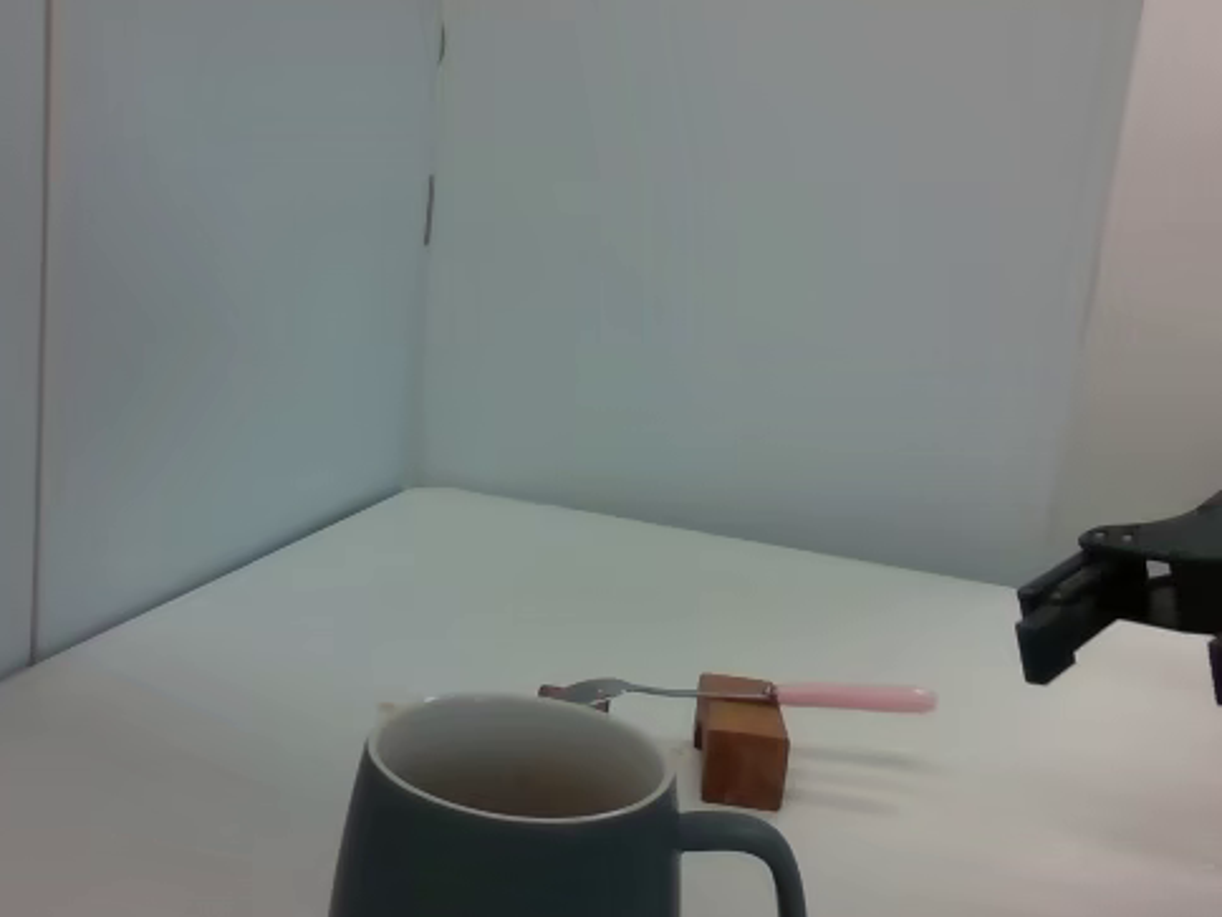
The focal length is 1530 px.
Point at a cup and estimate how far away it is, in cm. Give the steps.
Position in the image: (518, 832)
Endpoints: (337, 882), (799, 882)
Size in pixels = 799 − 337 = 462 px
True size ≈ 12.0 cm
Distance from the camera = focal length × true size ÷ size in pixels = 1530 × 12.0 ÷ 462 = 39.7 cm
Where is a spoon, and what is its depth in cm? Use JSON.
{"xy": [882, 698], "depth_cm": 62.4}
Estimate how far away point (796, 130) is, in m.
0.916
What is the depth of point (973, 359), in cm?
91.2
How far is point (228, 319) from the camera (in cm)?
77.9
